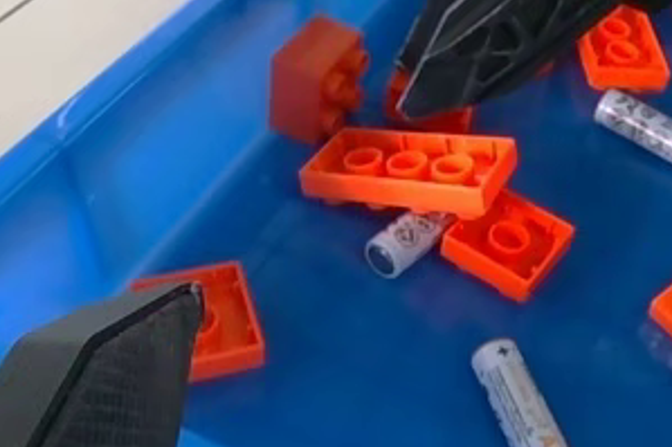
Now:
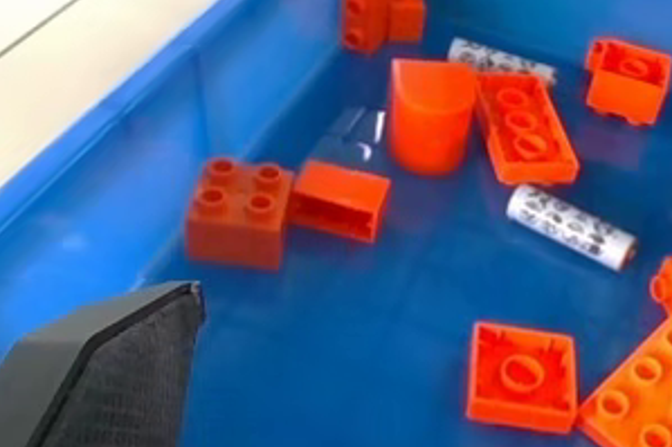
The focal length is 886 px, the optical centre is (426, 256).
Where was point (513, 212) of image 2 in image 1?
[601, 116]
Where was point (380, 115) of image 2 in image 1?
hidden
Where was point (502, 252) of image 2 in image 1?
[588, 152]
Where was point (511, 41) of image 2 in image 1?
out of view
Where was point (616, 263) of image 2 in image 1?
out of view
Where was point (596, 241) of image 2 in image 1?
out of view
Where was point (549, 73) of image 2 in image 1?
out of view
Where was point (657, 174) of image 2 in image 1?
out of view
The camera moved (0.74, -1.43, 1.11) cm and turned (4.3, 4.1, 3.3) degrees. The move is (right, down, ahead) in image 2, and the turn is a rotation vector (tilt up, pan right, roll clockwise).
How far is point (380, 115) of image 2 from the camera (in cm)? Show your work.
Same point in image 1: hidden, so can't triangulate
Depth by eye ≈ 34.3 cm
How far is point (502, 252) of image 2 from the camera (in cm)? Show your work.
Same point in image 1: (588, 152)
Lens distortion: small
With the camera's turn undone = (588, 152) rotated by (-4.3, -4.1, -3.3) degrees = (518, 212)
Disparity in y = 212 − 252 = -40 px
Pixels from centre = 212 − 256 = -44 px
Depth = (focal length × move down − pixels from centre × move ahead) ÷ disparity = (886 × (-1.43) − (-44) × 1.11) ÷ (-40) = (-1266.98 − (-48.84)) ÷ (-40) = -1218.14 ÷ (-40) = 30.5 cm
